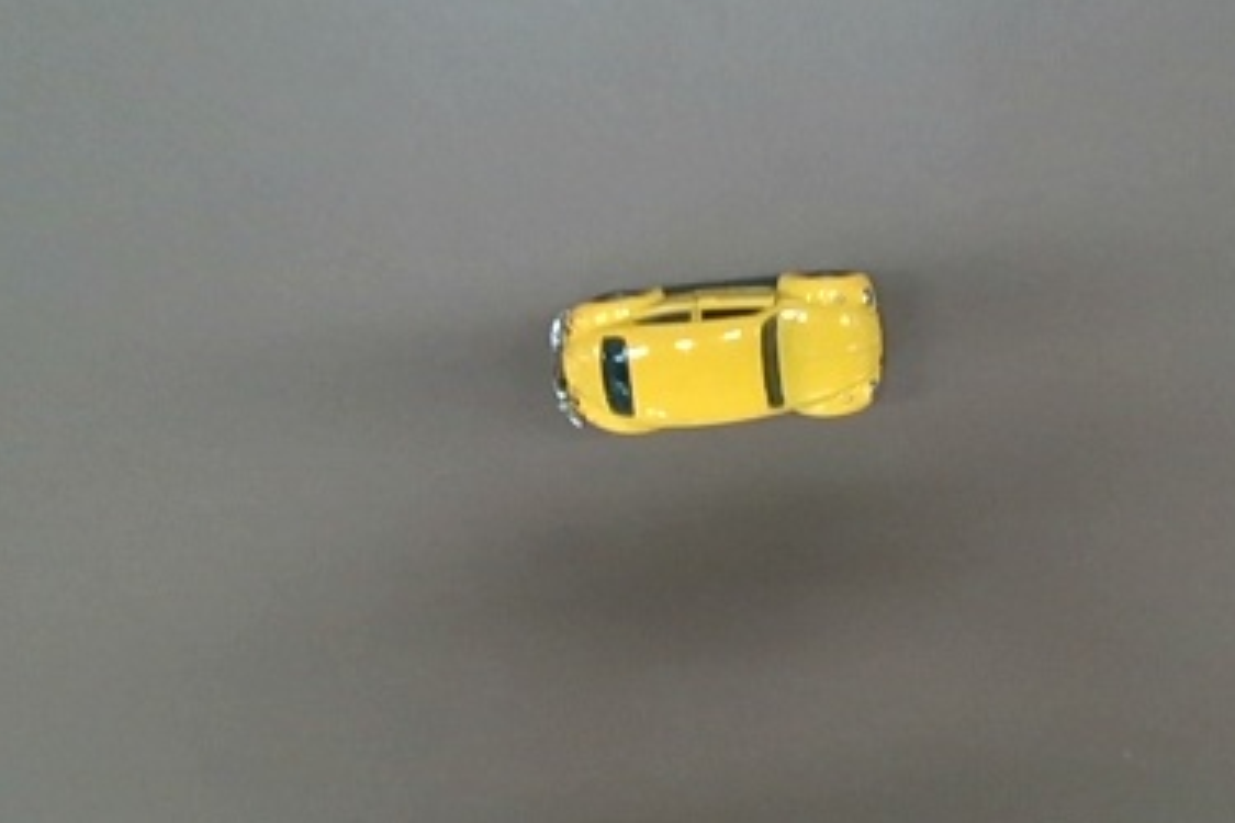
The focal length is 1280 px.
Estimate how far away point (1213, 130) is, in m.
0.419
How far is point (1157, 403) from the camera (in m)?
0.443
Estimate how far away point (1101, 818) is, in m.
0.482
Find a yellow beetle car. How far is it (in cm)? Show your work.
Location: (713, 353)
Edge pixels: (556, 367), (881, 339)
Apparent size = √((881 - 556)² + (367 - 339)²) = 326 px
True size ≈ 10.7 cm
Depth = focal length × true size / apparent size = 1280 × 10.7 / 326 = 42.0 cm
